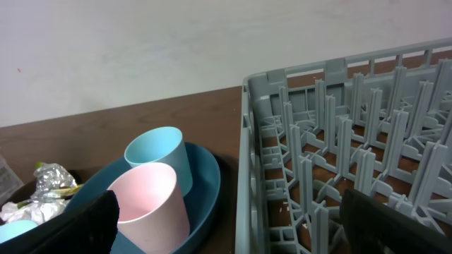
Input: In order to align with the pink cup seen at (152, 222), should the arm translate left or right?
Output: Left
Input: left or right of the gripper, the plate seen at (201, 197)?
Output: Left
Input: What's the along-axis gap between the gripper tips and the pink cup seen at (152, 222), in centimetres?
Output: 7.1 cm
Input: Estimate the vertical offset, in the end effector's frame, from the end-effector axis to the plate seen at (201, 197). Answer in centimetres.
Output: Down 14.4 cm
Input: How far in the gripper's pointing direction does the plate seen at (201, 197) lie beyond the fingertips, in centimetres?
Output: 16.8 cm
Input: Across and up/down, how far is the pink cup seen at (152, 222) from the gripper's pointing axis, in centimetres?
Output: Left 6.1 cm, down 8.6 cm
